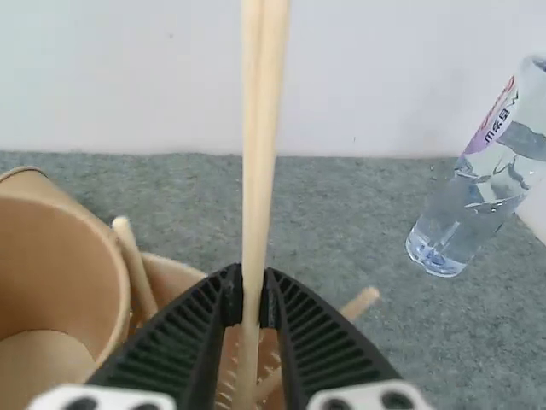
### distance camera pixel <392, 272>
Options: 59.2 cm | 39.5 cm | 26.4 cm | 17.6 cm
39.5 cm

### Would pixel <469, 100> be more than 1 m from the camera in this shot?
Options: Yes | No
No

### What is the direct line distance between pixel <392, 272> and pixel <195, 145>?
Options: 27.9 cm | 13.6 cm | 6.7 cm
27.9 cm

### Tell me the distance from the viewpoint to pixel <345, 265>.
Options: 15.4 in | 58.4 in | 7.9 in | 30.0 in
15.4 in

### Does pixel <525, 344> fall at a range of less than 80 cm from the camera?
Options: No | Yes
Yes

